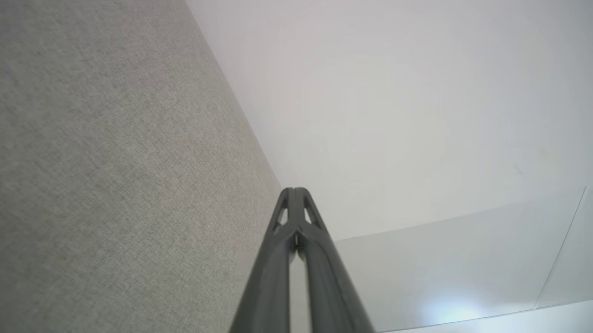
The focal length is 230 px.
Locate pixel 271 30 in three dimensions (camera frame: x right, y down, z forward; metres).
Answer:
(-0.052, -0.279, 0.486)

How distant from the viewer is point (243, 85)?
22.24 inches

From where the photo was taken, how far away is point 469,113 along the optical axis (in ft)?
1.696

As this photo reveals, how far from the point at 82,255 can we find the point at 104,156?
0.212 ft

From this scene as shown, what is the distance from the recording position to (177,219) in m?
0.197

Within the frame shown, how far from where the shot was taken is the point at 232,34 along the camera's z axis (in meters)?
0.498

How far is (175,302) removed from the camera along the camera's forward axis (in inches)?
6.96

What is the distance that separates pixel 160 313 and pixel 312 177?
567 mm

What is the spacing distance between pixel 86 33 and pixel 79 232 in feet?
0.487

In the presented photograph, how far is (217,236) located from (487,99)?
611 millimetres

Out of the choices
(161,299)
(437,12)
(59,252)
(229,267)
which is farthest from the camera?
(437,12)

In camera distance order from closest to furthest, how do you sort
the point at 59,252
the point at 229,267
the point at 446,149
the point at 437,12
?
the point at 59,252, the point at 229,267, the point at 437,12, the point at 446,149

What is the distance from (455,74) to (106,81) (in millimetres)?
587

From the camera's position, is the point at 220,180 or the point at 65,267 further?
the point at 220,180

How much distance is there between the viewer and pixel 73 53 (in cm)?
15.2

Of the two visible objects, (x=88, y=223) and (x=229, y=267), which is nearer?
(x=88, y=223)

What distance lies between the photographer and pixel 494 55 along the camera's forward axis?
17.63 inches

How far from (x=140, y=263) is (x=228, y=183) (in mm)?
137

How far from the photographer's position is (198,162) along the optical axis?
245 millimetres

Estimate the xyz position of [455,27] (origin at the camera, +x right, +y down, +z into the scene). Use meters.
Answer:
(0.310, -0.258, 0.429)

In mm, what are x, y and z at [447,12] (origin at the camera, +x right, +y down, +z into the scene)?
(285, -278, 415)

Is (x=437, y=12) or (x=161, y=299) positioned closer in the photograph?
(x=161, y=299)

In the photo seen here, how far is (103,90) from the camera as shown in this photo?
6.49 inches
